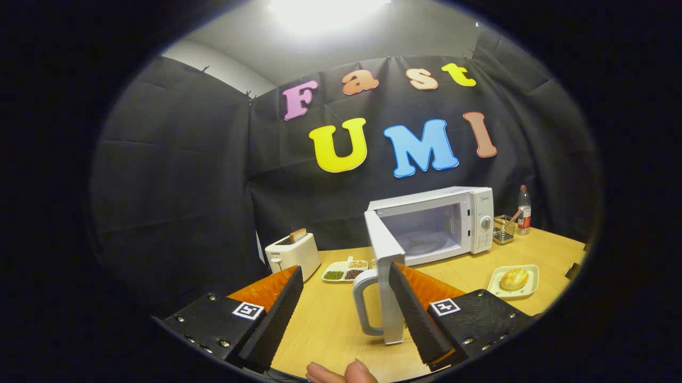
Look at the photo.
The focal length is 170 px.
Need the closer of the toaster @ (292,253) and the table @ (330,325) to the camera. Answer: table
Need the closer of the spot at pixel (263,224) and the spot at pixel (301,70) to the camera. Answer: spot at pixel (263,224)
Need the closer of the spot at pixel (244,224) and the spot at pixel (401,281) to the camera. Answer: spot at pixel (401,281)
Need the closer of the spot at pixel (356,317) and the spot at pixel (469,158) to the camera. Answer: spot at pixel (356,317)
